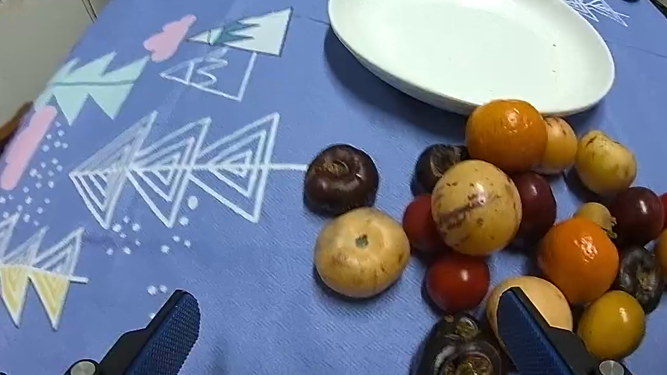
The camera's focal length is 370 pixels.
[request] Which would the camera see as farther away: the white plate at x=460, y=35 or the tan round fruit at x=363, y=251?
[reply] the white plate
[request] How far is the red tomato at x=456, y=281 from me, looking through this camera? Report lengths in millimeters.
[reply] 160 millimeters
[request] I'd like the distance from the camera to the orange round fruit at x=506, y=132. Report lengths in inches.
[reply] 6.9 inches
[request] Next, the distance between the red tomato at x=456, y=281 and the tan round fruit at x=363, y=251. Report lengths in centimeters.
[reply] 4.5 centimeters
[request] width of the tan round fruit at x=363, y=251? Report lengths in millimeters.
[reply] 44 millimeters
